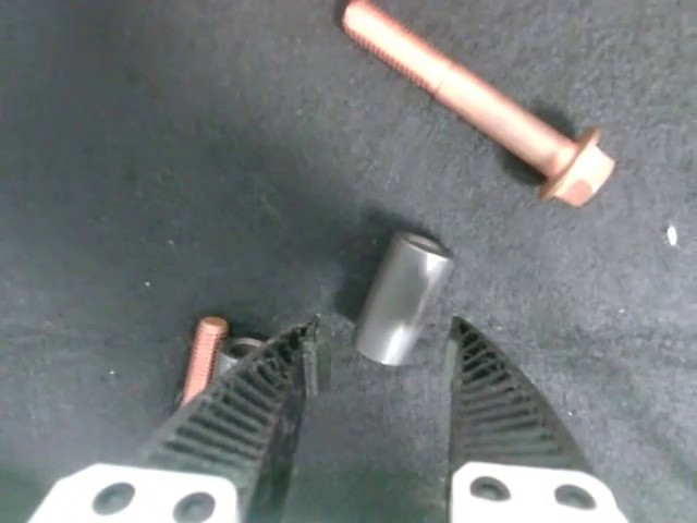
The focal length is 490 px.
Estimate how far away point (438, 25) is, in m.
0.120
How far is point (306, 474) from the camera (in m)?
0.164
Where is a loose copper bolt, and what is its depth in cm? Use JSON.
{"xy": [479, 104], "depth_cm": 11.7}
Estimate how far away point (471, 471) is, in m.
0.078
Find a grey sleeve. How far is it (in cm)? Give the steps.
Location: (403, 296)
Edges: (378, 361), (430, 239)
Size in the image = sqrt((430 - 378)**2 + (361 - 239)**2) = 133 px
Real size ~ 3.8 cm
Distance from the camera = focal length * real size / size in the image = 490 * 3.8 / 133 = 14.0 cm
